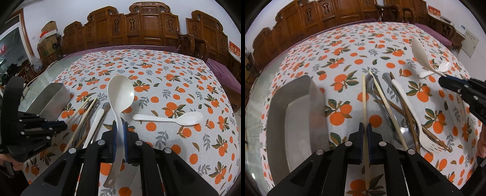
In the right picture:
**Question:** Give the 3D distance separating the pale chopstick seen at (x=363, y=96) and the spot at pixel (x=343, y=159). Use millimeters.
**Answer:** Approximately 119mm.

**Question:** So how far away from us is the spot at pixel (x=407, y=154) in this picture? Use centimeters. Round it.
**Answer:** Approximately 6cm.

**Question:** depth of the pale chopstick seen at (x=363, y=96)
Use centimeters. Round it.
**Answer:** Approximately 17cm.

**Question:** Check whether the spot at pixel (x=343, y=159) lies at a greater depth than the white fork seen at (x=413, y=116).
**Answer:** No.

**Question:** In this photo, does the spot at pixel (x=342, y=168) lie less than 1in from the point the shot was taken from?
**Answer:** No.

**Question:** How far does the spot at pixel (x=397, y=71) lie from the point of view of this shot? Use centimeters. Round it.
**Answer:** Approximately 19cm.

